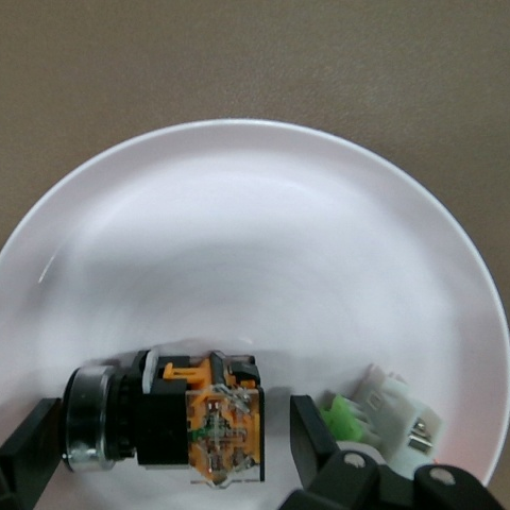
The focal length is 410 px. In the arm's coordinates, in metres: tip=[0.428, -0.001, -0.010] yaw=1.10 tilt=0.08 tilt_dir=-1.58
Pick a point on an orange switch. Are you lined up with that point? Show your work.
Orange switch: pixel (170, 420)
Where the gripper would land: (175, 406)
Gap right in the picture ≈ 0.003 m
Gap up in the picture ≈ 0.012 m (measured in the arm's xy plane; from this camera angle, the point appears below the landing spot)
Picture right, in the arm's axes = (cos(yaw), sin(yaw)) = (cos(1.10), sin(1.10)) = (0.454, 0.891)
Picture up, in the arm's axes = (-sin(yaw), cos(yaw)) = (-0.891, 0.454)
Move = gap right × picture right + gap up × picture up = 0.003 × (0.454, 0.891) + 0.012 × (-0.891, 0.454) = (-0.009, 0.008) m
New position = tip + move = (0.428, -0.001) + (-0.009, 0.008) = (0.419, 0.007) m
Length of the move = √((-0.009)² + 0.008²) = 0.012 m
Lined up (within 0.02 m)? 0.012 < 0.02, so yes
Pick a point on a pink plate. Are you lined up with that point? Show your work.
Pink plate: pixel (242, 233)
Where the gripper would land: (175, 406)
Gap right in the picture ≈ 0.026 m
Gap up in the picture ≈ 0.070 m
Picture right, in the arm's axes = (cos(yaw), sin(yaw)) = (cos(1.10), sin(1.10)) = (0.454, 0.891)
Picture up, in the arm's axes = (-sin(yaw), cos(yaw)) = (-0.891, 0.454)
Move = gap right × picture right + gap up × picture up = 0.026 × (0.454, 0.891) + 0.070 × (-0.891, 0.454) = (-0.051, 0.055) m
New position = tip + move = (0.428, -0.001) + (-0.051, 0.055) = (0.377, 0.054) m
Length of the move = √((-0.051)² + 0.055²) = 0.075 m
Lined up (within 0.02 m)? 0.075 ≥ 0.02, so no
